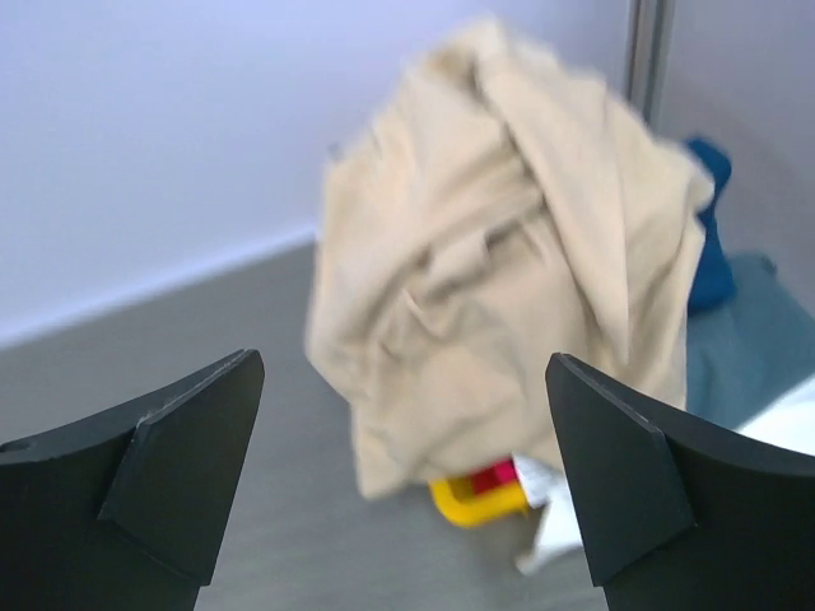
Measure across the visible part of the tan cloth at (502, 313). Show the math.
Actual size ≈ 26.4 cm
Edge pixels: (483, 465), (536, 46)
Size in pixels = √((536 - 483)² + (465 - 46)²) = 422 px
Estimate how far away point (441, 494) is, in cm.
31.1
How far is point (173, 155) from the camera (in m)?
0.495
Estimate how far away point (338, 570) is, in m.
0.361
